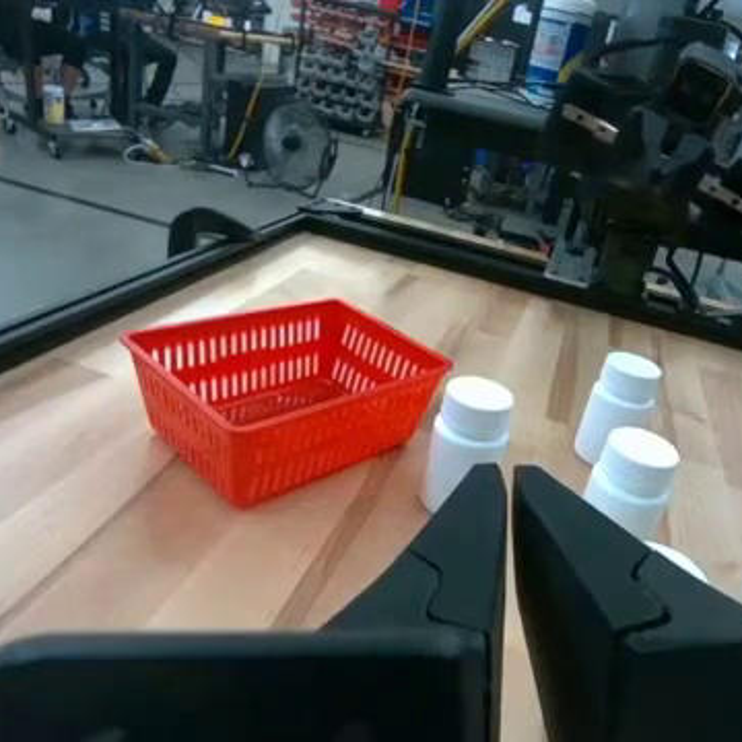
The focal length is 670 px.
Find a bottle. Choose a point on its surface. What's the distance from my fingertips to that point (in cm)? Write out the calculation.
Where the fingertips would meet: at (510, 494), depth ≈ 11.0 cm
Bottle: at (468, 442), depth ≈ 35.3 cm
Forward = object depth - fingertip depth = 35.3 - 11.0 = 24.3 cm
Right of the fingertips ≈ 0.0 cm
Down from the fingertips ≈ 1.5 cm
Total distance = sqrt(forward^2 + right^2 + down^2) = sqrt(24.3^2 + 0.0^2 + 1.5^2) = 24.3 cm
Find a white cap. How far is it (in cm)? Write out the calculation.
Pixel: (477, 398)
Edges: (444, 402), (509, 415)
Apparent span = sqrt((509 - 444)^2 + (415 - 402)^2) = 66 px
Real span ≈ 3.5 cm
Depth = focal length * real span / apparent span = 670 * 3.5 / 66 = 35.5 cm
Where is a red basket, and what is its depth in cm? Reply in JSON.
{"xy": [285, 390], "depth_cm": 49.8}
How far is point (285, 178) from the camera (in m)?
3.387
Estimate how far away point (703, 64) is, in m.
0.474
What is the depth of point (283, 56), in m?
3.601
